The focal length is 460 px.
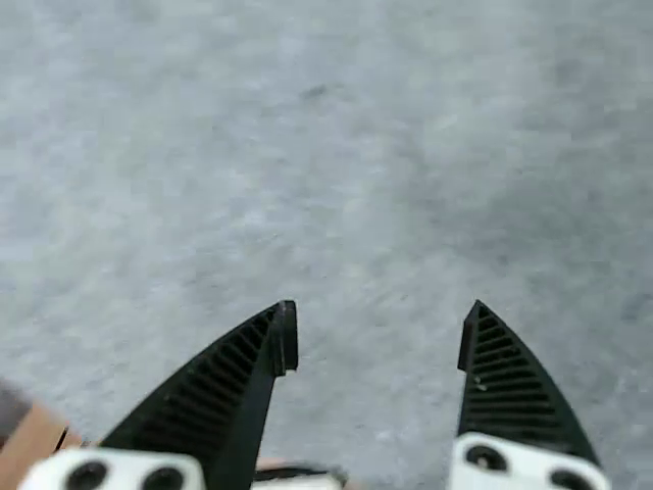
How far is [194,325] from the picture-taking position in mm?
215

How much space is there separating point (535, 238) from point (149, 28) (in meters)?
0.171

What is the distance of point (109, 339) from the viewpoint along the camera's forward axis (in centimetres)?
22.0

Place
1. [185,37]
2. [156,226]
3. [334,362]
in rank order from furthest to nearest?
[334,362]
[156,226]
[185,37]

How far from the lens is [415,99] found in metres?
0.172

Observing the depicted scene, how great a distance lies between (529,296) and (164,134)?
0.557 feet

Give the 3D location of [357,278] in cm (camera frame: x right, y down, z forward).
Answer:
(1.9, 1.7, 20.5)

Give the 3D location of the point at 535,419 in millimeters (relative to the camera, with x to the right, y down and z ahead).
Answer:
(39, 32, 82)

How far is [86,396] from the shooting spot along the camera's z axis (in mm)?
238

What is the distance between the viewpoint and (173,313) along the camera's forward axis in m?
0.213

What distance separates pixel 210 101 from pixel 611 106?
14.9cm

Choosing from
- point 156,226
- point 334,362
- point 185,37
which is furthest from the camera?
point 334,362

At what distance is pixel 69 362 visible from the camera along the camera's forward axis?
227 millimetres

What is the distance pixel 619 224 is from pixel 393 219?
9.5 cm

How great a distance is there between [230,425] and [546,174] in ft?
0.519

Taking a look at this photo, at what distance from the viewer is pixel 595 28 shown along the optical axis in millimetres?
162

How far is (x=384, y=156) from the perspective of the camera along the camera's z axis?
0.182m

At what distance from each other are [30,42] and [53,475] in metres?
0.152

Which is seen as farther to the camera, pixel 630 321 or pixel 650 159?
pixel 630 321

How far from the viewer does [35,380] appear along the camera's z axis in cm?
23.2

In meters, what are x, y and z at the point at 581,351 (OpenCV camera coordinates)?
(0.127, 0.054, 0.223)

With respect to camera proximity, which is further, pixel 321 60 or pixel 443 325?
pixel 443 325

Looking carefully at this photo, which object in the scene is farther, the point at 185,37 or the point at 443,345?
the point at 443,345
